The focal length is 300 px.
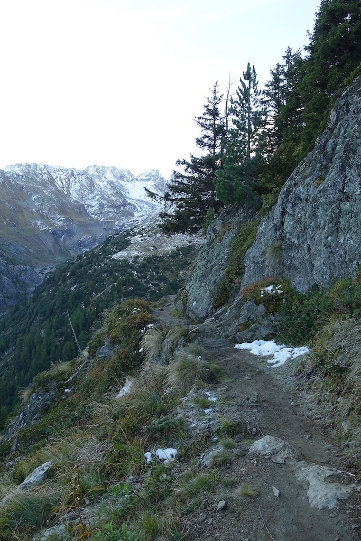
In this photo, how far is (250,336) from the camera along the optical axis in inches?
363

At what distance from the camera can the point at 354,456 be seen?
352 cm

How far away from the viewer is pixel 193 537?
9.43 ft

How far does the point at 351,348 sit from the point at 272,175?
11222 millimetres

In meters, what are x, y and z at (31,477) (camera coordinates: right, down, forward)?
(-2.32, 3.23, 4.71)

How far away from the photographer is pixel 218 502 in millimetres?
3195

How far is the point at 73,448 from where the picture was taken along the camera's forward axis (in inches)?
208

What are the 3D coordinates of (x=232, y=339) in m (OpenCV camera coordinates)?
(1.64, 2.18, 9.55)

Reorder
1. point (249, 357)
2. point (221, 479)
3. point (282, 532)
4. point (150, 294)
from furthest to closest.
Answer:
point (150, 294), point (249, 357), point (221, 479), point (282, 532)

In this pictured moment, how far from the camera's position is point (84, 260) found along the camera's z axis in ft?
246

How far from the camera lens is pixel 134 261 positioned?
5278cm

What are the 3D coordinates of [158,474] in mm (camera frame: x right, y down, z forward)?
(-285, 2682, 3973)

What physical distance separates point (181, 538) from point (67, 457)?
2.88 meters

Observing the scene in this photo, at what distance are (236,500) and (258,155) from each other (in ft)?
48.2

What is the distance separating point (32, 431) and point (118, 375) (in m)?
3.54

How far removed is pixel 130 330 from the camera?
1355 cm

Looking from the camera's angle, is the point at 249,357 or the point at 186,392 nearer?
the point at 186,392

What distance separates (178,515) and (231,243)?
43.7 ft

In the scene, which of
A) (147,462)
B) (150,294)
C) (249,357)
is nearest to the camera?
(147,462)

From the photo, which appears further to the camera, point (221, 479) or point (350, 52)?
point (350, 52)

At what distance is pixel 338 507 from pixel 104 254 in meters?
65.9

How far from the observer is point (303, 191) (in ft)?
33.5

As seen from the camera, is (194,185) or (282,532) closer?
(282,532)
